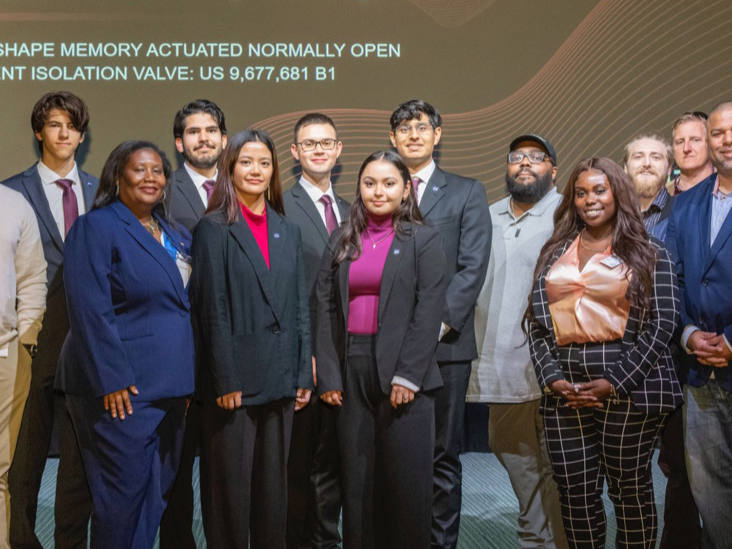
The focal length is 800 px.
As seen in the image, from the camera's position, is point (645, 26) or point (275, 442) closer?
point (275, 442)

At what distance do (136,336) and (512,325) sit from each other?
1.68m

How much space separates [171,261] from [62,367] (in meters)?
0.54

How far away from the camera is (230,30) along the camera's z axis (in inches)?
185

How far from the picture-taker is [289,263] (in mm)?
3041

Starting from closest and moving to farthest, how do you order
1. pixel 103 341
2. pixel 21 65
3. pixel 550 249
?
pixel 103 341 → pixel 550 249 → pixel 21 65

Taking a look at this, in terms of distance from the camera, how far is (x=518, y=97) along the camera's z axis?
4.83 metres

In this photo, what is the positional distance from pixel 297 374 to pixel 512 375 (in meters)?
1.06

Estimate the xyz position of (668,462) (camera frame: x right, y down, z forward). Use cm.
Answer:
(129, 80, 344)

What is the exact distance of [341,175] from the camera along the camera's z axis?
4.78 metres

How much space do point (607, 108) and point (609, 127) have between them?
0.11 meters

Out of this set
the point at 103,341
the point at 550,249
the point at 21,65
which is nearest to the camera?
the point at 103,341

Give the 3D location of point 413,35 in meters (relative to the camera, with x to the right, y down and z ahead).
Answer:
(0.28, -1.42, 4.76)

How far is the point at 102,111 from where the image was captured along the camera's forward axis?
463 cm

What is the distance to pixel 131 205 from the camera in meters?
2.88

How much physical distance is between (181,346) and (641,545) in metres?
1.81

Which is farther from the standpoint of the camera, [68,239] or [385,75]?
[385,75]

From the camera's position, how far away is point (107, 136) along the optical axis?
4.63 metres

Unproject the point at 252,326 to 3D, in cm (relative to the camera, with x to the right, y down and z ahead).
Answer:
(-41, 19, 290)

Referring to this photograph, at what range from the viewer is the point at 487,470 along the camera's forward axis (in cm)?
511

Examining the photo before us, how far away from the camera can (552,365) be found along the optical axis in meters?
2.98

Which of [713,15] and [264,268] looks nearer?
[264,268]

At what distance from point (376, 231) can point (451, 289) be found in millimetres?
456
